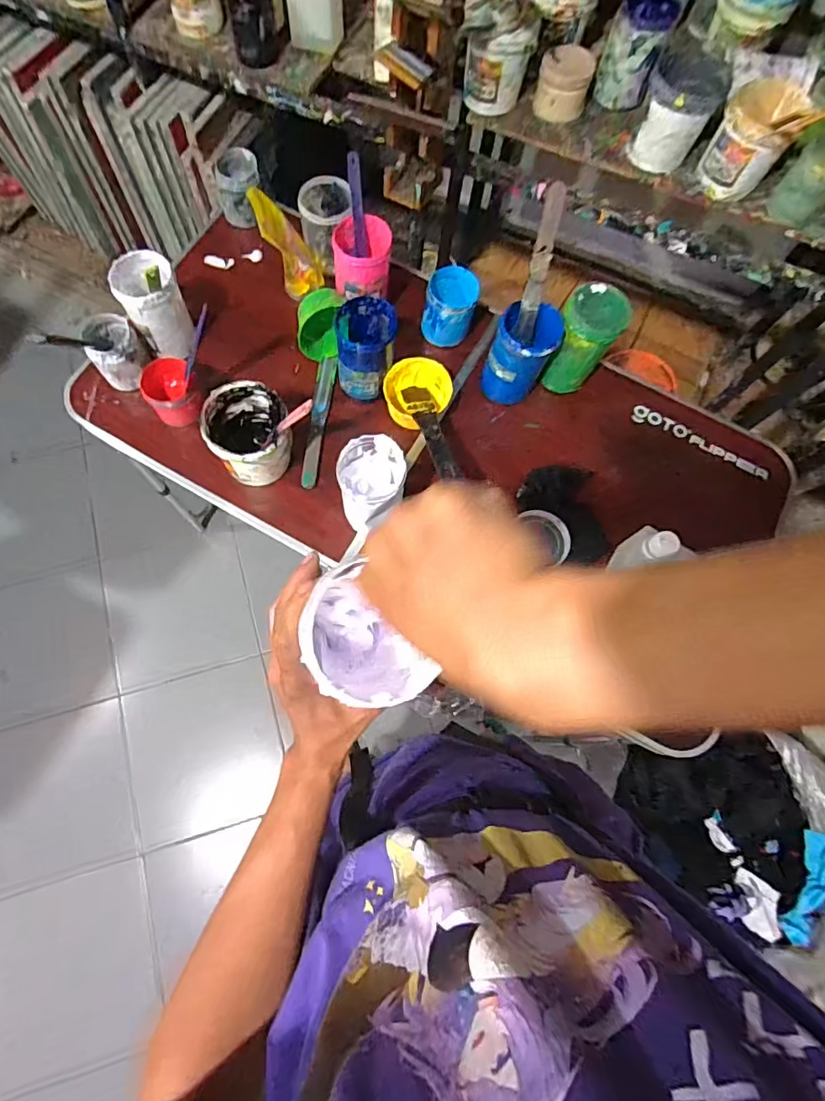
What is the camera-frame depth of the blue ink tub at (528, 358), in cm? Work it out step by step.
Edge pixels: (542, 302), (505, 406)
Actual span across the view ≈ 18.7 cm
Span in pixels = sqrt((542 - 505)^2 + (406 - 302)^2) = 110 px
Focal length ≈ 510 px
Distance = focal length * actual span / span in pixels = 510 * 18.7 / 110 = 86.7 cm
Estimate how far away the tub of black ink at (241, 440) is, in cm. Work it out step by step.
Edge pixels: (246, 380), (246, 486)
Actual span across the view ≈ 17.0 cm
Span in pixels = 486 - 380 = 106 px
Distance = focal length * actual span / span in pixels = 510 * 17.0 / 106 = 81.8 cm
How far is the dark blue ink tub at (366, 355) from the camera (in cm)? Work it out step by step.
Edge pixels: (366, 295), (366, 402)
Actual span across the view ≈ 17.8 cm
Span in pixels = 402 - 295 = 107 px
Distance = focal length * actual span / span in pixels = 510 * 17.8 / 107 = 84.8 cm
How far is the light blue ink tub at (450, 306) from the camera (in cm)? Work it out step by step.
Edge pixels: (459, 265), (439, 348)
Actual span across the view ≈ 15.0 cm
Span in pixels = sqrt((459 - 439)^2 + (348 - 265)^2) = 85 px
Distance = focal length * actual span / span in pixels = 510 * 15.0 / 85 = 90.0 cm
